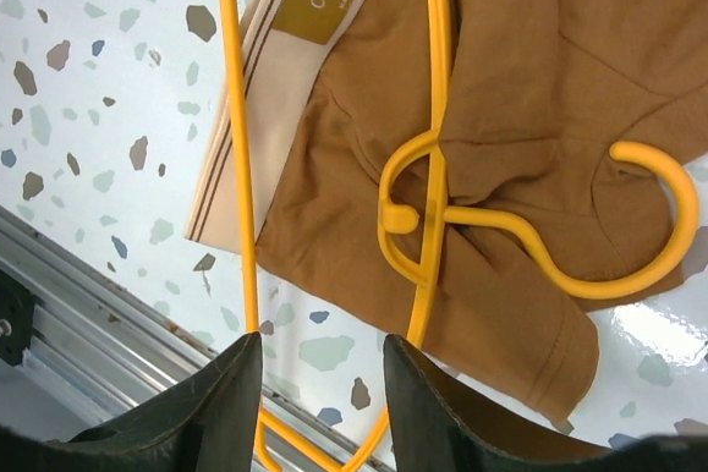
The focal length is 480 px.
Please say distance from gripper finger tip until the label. Approx. 12.5 cm
